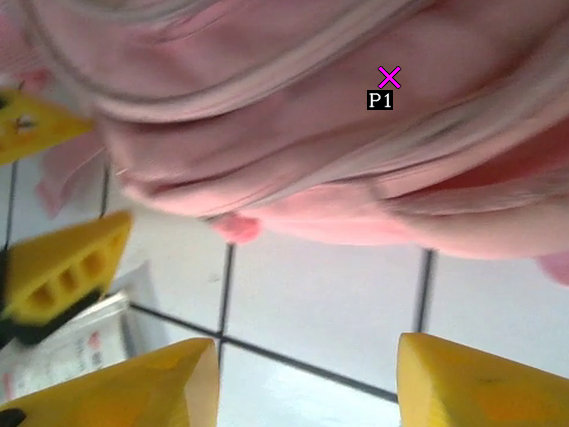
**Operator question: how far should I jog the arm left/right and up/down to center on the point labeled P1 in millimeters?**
right 26 mm, up 40 mm

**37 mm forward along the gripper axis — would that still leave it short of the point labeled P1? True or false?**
true

